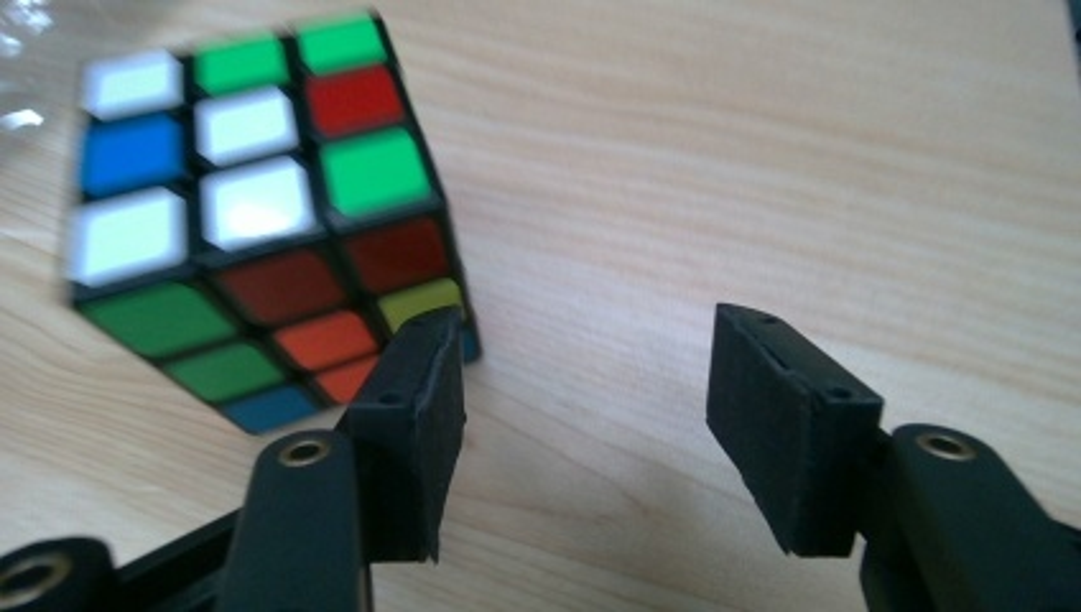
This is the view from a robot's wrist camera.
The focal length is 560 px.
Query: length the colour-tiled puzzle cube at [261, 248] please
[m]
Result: 0.078
